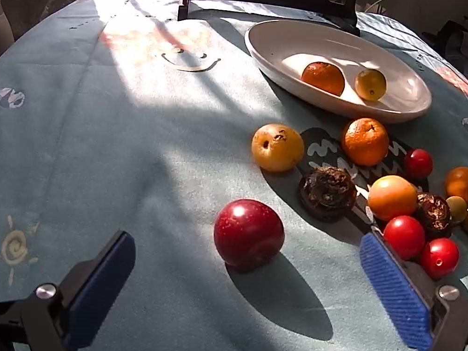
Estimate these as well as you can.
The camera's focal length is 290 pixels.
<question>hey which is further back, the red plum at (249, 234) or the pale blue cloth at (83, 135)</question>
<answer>The pale blue cloth.</answer>
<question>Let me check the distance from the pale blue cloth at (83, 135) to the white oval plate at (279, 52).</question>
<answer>275 millimetres.</answer>
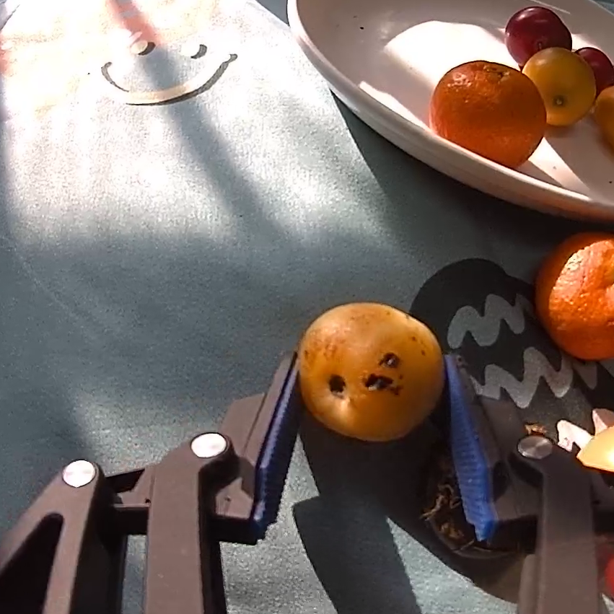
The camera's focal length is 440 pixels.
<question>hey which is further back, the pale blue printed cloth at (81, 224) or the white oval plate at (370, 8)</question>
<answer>The white oval plate.</answer>
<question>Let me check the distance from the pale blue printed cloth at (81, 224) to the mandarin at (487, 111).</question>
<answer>155 millimetres.</answer>
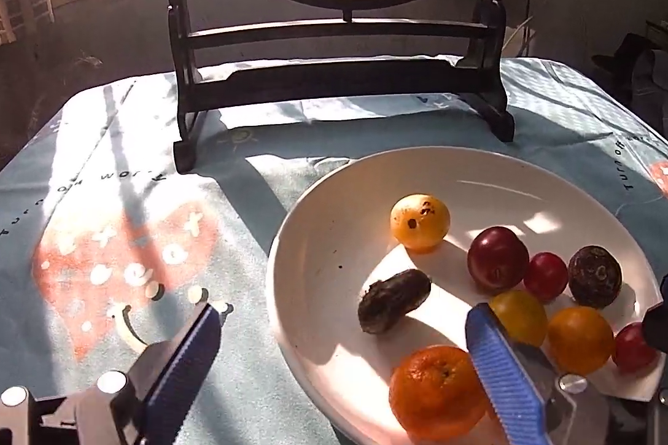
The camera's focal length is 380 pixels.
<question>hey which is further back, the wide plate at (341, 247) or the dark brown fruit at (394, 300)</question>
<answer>The wide plate.</answer>
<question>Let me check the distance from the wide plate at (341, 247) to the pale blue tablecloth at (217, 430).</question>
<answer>141 millimetres.</answer>
